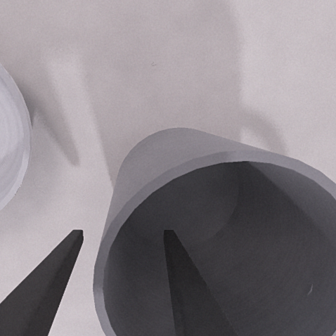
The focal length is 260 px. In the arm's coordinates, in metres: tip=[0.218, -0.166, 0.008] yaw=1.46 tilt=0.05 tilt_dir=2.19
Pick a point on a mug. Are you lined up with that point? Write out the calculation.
Mug: pixel (234, 236)
Where the gripper would land: (125, 208)
Gap right in the picture ≈ 0.068 m
Gap up in the picture ≈ -0.013 m
Picture right, in the arm's axes = (cos(yaw), sin(yaw)) = (cos(1.46), sin(1.46)) = (0.111, 0.994)
Picture up, in the arm's axes = (-sin(yaw), cos(yaw)) = (-0.994, 0.111)
Move = gap right × picture right + gap up × picture up = 0.068 × (0.111, 0.994) + (-0.013) × (-0.994, 0.111) = (0.020, 0.066) m
Goal = tip + move = (0.218, -0.166) + (0.020, 0.066) = (0.238, -0.100) m
Distance to move = √(0.020² + 0.066²) = 0.069 m
Lined up (within 0.02 m)? 0.069 ≥ 0.02, so no
